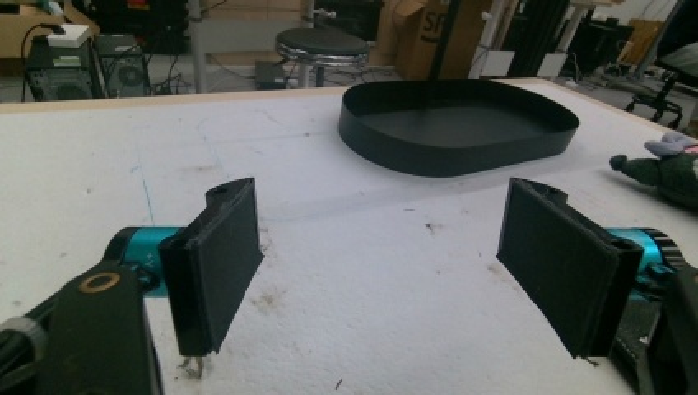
Checking: how far is the tray at pixel <412, 155> from the point at <539, 148>?
Close to 0.157 metres.
Need depth of the point at <333, 334> from the camera.
Looks like 0.174 metres.
Estimate how far from the lens the tray at pixel <412, 155> is.
The tray at pixel <412, 155> sits about 0.300 metres away.
Figure out whether the point at <392, 321> or the point at <613, 167> is nearer the camera.
It's the point at <392, 321>.
